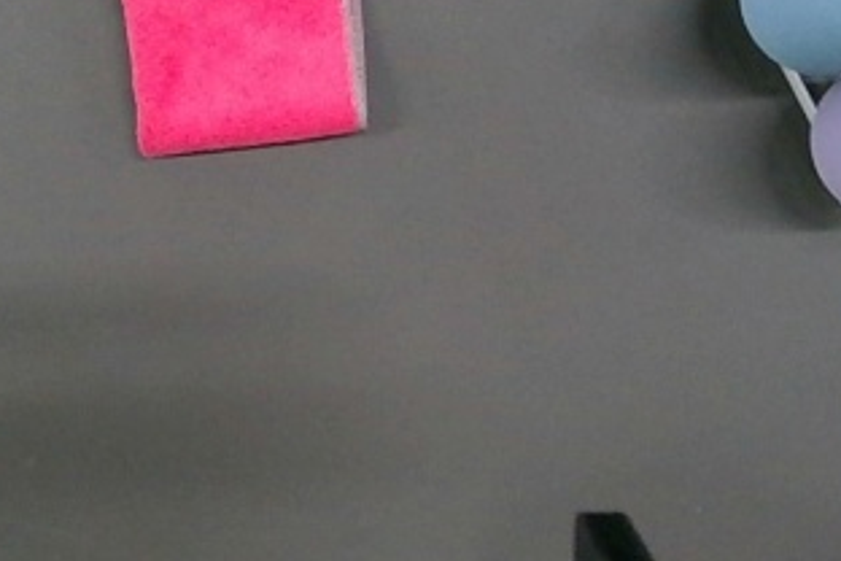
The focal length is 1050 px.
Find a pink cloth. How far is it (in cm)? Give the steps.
Position in the image: (241, 1)
Opposite edges: (131, 42), (358, 15)
Apparent size = √((358 − 131)² + (42 − 15)²) = 229 px
Physical size ≈ 11.9 cm
Depth = focal length × physical size ÷ apparent size = 1050 × 11.9 ÷ 229 = 54.6 cm
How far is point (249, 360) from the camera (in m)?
0.589
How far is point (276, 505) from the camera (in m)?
0.603
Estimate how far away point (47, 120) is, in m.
0.572
